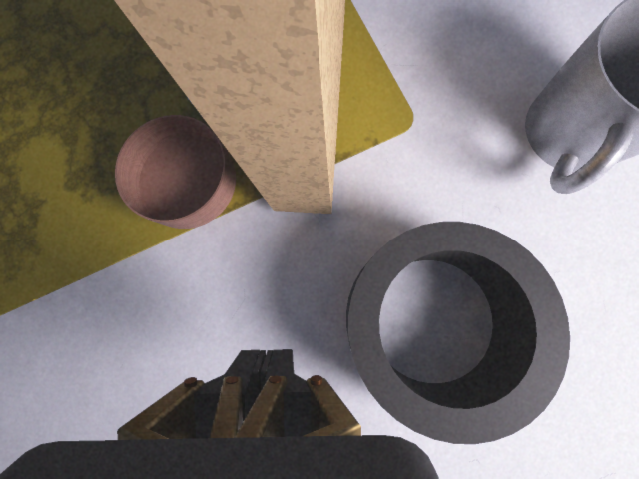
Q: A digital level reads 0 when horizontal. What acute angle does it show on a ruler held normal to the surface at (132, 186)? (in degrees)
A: 2°
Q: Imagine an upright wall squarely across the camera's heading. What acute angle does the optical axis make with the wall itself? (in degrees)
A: 10°
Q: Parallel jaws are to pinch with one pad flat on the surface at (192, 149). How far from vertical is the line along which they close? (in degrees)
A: 0°
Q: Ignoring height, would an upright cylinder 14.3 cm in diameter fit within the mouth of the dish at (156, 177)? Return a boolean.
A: False
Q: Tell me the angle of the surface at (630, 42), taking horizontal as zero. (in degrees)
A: 87°
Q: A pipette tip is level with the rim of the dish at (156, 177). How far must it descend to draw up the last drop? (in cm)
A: 2.3 cm
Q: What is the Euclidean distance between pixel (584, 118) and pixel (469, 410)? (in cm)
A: 16.2 cm
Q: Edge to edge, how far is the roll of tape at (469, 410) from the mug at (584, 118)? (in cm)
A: 4.5 cm
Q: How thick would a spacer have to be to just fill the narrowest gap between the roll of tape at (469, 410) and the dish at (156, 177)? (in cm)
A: 10.0 cm
